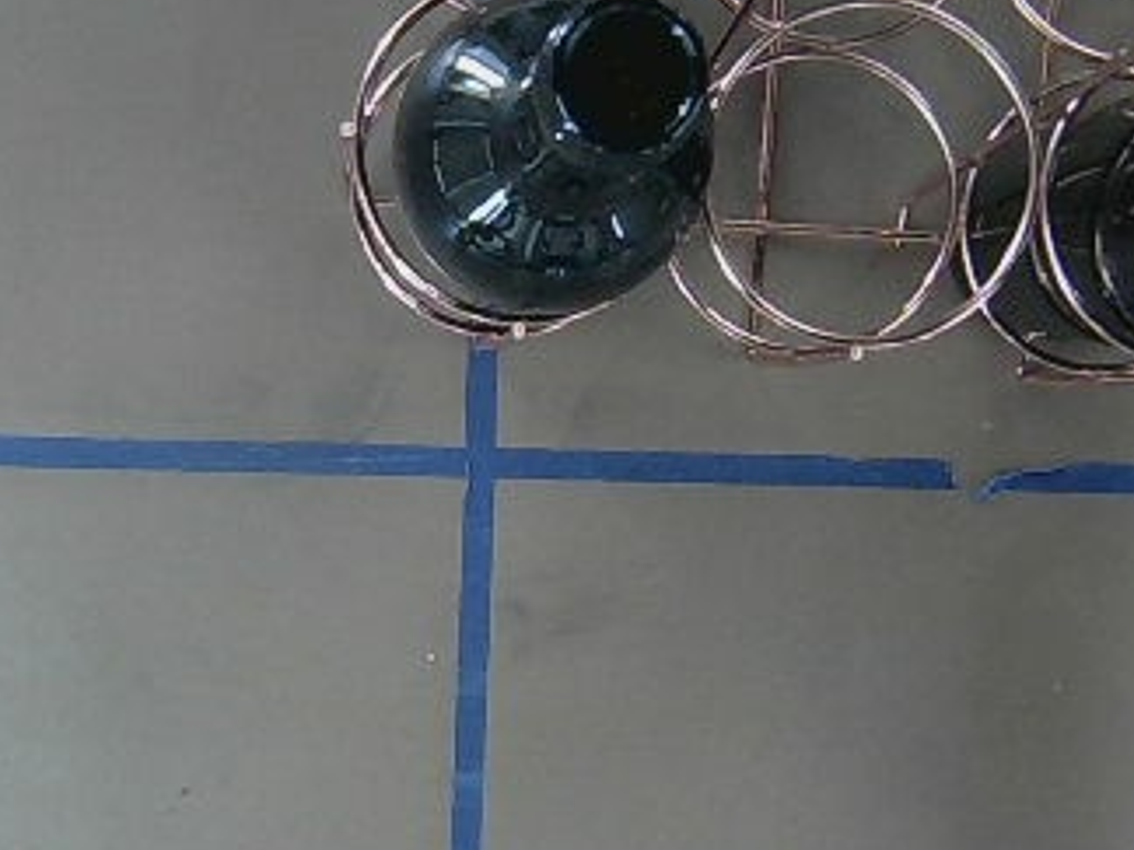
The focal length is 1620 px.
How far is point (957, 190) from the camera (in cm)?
46.8
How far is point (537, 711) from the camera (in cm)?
52.7
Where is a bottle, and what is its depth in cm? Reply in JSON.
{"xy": [558, 106], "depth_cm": 26.2}
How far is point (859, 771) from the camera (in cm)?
53.2
